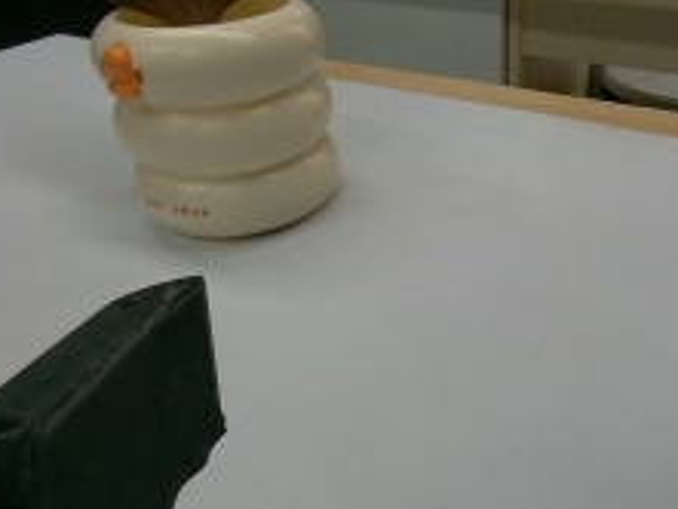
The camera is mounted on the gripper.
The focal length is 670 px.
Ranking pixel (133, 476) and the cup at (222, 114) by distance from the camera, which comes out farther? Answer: cup at (222, 114)
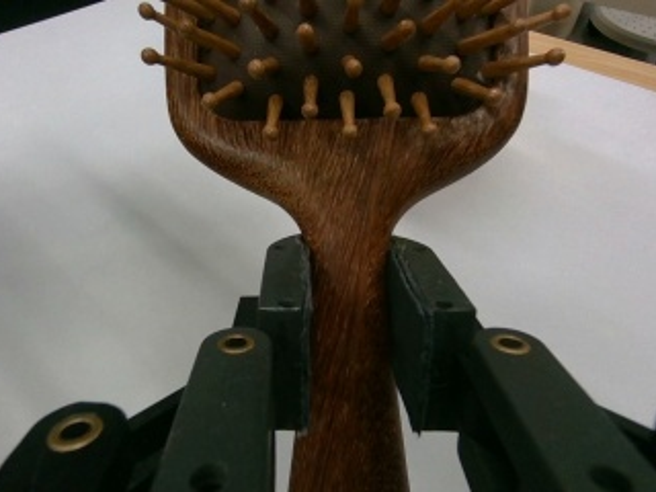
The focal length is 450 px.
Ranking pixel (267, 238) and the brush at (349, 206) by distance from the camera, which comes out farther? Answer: pixel (267, 238)
